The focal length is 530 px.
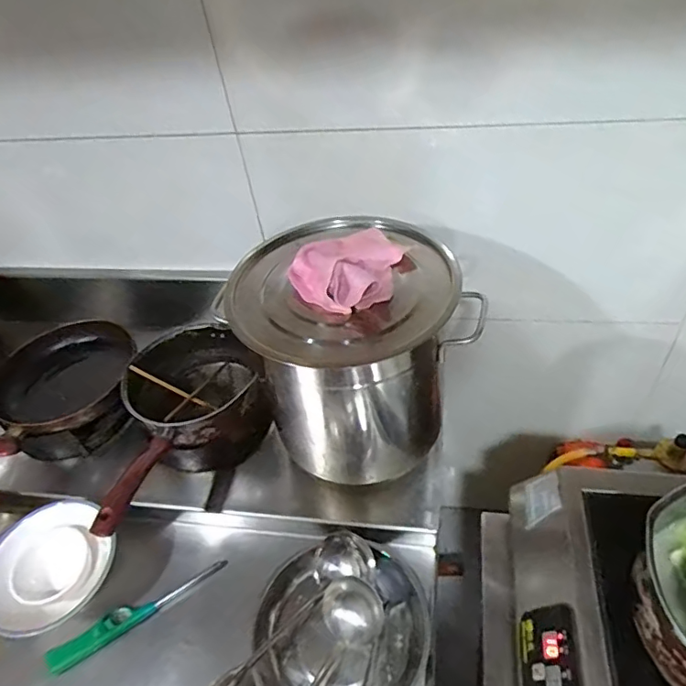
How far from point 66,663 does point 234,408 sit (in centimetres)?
42.3

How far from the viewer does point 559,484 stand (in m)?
0.69

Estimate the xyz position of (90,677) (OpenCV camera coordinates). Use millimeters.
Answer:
(-360, 477, 769)

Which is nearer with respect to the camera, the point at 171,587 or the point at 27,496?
the point at 171,587

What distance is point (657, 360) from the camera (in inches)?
41.38

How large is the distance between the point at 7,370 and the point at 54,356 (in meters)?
0.09

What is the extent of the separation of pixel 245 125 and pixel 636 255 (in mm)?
728

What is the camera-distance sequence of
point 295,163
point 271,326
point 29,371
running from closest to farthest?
1. point 271,326
2. point 295,163
3. point 29,371

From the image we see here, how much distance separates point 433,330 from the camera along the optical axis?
637mm

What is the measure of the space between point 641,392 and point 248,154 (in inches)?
36.75

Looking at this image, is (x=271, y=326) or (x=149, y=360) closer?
(x=271, y=326)

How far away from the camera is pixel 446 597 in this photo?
1321 millimetres

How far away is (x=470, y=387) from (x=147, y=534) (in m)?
0.74

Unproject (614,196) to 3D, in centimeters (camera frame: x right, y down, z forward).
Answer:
(47.6, -25.7, 91.3)

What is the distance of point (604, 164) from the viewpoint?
0.89 metres

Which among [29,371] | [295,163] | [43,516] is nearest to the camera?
[43,516]

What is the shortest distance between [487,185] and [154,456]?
0.75 meters

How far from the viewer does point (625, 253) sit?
0.95m

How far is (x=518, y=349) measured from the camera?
114.4 centimetres

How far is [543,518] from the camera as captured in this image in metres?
0.69

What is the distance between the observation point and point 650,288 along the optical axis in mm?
967

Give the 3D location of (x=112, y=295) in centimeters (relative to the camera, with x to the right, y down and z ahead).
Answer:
(-52.9, -11.0, 122.6)

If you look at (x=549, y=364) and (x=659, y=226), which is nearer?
(x=659, y=226)
